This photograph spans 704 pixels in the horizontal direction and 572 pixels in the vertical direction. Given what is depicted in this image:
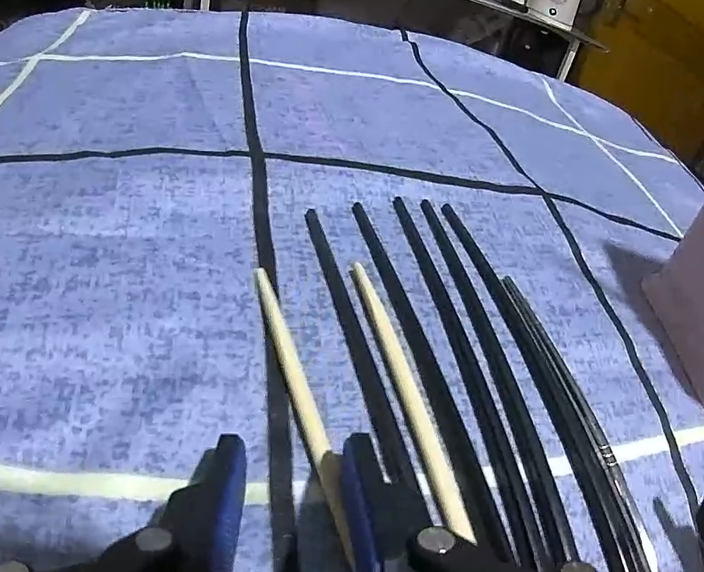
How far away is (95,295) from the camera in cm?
14.2

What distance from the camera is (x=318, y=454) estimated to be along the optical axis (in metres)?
0.127

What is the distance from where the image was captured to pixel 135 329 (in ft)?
0.452

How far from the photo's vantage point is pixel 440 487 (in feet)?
0.417

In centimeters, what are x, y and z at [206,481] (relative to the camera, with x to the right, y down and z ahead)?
(-3.0, 4.1, 9.2)

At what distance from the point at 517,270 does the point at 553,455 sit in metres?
0.093

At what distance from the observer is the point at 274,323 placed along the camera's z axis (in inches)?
6.05

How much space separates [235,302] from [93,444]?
6.7 centimetres

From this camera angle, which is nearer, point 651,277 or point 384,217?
point 384,217

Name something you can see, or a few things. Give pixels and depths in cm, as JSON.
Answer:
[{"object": "pale wooden chopstick", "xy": [293, 371], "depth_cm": 14.2}, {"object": "blue checked cloth", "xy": [26, 274], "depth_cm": 13.9}]

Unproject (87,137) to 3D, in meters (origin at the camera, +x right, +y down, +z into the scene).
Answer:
(-0.130, -0.078, 0.206)

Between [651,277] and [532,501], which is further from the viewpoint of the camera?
[651,277]

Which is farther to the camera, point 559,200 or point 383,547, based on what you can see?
point 559,200

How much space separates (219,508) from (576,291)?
0.631 ft

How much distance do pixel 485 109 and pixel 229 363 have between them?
313 millimetres

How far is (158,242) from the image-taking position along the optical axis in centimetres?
16.7

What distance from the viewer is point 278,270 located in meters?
0.172

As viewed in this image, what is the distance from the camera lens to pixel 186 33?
345 mm
